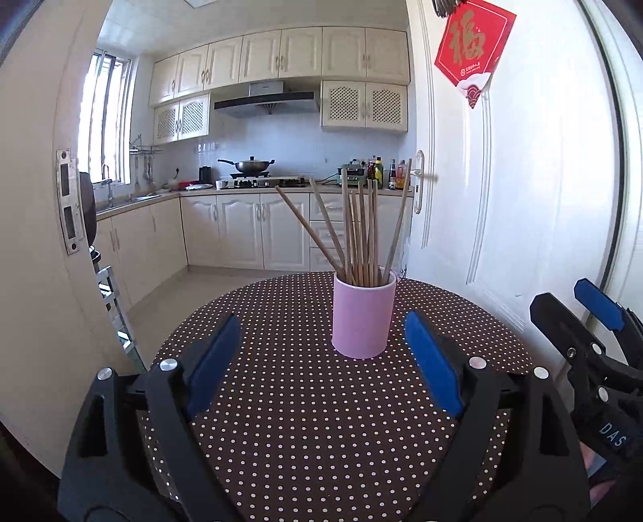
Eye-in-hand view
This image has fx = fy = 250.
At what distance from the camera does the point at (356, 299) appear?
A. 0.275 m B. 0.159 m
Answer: A
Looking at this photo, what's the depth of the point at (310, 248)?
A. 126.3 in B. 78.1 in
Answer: B
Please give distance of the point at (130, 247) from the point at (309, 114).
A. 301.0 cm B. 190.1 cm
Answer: B
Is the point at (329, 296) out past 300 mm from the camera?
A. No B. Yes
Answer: B
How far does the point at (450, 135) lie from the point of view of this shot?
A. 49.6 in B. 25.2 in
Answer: B
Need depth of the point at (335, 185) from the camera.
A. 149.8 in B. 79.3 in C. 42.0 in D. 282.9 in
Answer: B
